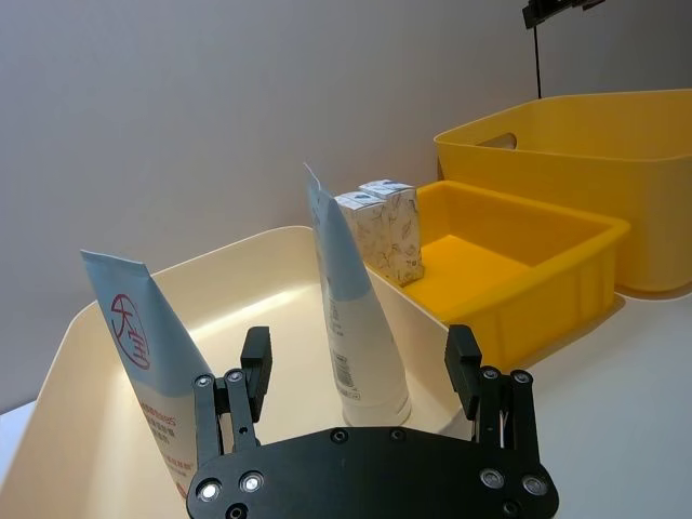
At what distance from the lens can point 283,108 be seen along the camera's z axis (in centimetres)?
45.2

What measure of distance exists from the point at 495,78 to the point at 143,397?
534mm

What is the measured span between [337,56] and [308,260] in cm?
22.3

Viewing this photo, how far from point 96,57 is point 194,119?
3.71 inches

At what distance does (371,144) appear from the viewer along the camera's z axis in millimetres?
502

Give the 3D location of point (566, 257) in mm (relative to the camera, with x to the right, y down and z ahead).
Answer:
(152, -2, 291)

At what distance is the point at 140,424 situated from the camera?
356 millimetres

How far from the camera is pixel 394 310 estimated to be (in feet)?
0.995

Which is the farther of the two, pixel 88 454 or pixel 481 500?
pixel 88 454

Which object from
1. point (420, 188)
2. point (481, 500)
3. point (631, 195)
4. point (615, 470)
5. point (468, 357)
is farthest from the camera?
point (420, 188)

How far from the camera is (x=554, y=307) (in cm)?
30.4

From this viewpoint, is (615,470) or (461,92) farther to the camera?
(461,92)

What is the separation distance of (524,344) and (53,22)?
1.521ft

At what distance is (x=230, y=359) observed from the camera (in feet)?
1.355

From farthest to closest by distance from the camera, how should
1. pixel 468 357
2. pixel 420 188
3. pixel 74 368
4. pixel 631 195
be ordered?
pixel 420 188 > pixel 74 368 > pixel 631 195 > pixel 468 357

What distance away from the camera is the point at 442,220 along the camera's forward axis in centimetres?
52.1

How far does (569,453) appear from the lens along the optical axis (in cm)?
24.1

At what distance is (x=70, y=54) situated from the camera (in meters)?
0.369

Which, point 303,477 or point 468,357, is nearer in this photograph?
point 303,477

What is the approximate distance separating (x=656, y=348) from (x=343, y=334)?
0.743ft

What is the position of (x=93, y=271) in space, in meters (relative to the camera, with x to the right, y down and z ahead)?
(-0.123, 0.005, 0.207)

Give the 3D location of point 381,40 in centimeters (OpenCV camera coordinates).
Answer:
(4.0, -24.5, 46.9)

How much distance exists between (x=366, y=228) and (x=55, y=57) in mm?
310
